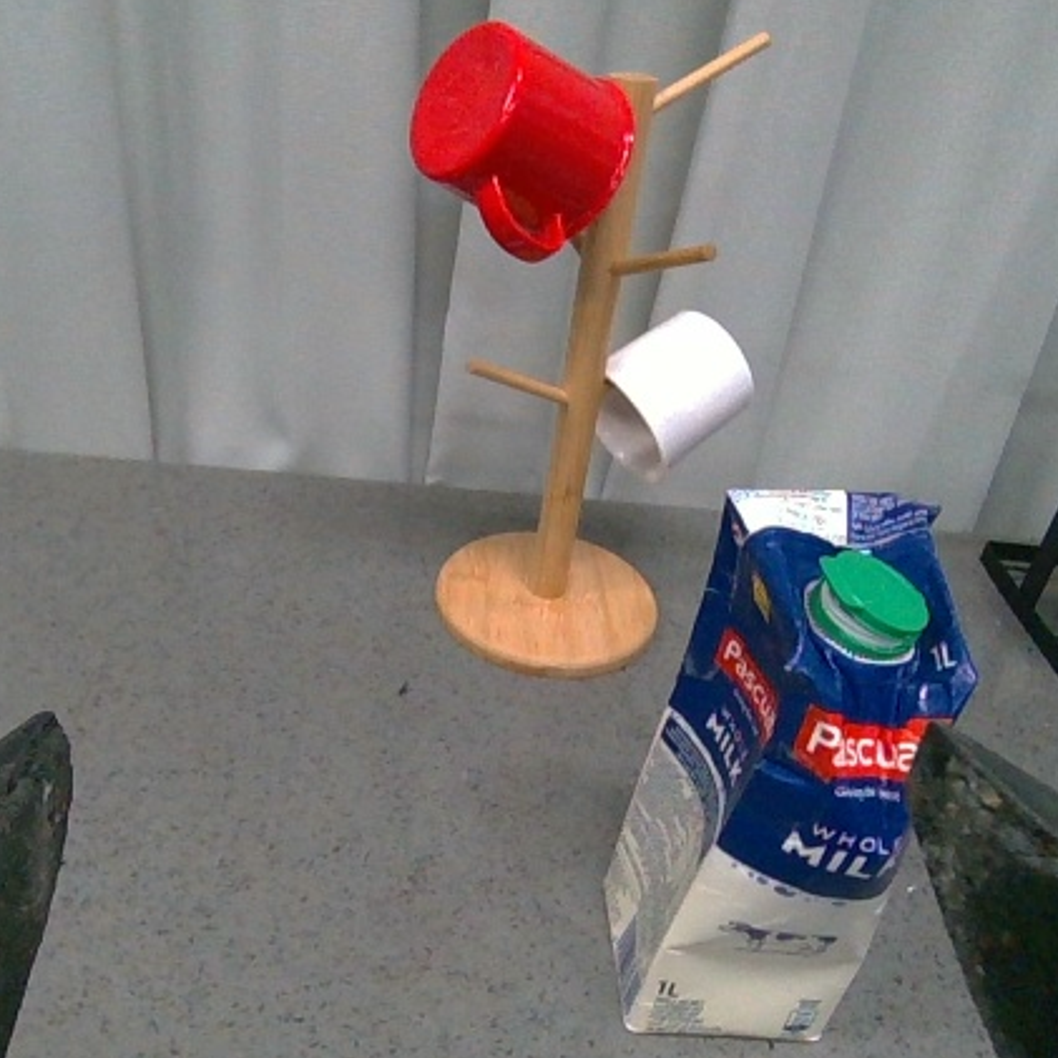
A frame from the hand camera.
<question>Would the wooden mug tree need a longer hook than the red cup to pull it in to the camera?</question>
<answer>Yes</answer>
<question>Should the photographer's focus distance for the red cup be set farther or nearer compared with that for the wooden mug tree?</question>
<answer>Nearer</answer>
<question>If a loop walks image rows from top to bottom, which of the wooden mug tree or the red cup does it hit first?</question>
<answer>The red cup</answer>
